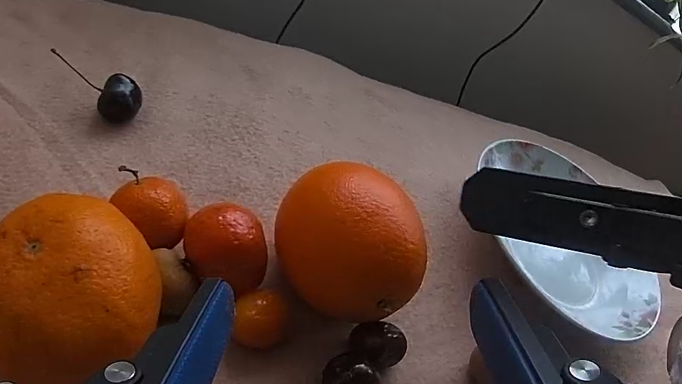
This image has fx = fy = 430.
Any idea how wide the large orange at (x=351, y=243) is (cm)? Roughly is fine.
Roughly 6 cm.
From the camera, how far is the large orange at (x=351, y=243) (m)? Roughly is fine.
0.16 m.
